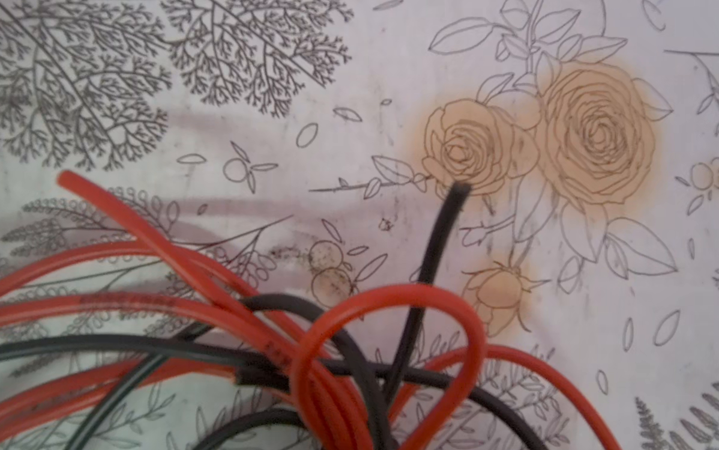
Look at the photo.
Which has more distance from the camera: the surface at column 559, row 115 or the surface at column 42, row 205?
the surface at column 559, row 115
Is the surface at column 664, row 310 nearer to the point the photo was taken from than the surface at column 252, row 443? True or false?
false
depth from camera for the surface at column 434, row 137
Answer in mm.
111 mm
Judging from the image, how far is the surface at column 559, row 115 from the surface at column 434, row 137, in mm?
40 mm
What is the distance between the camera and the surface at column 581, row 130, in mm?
120 mm
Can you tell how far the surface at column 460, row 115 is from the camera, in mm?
113 mm
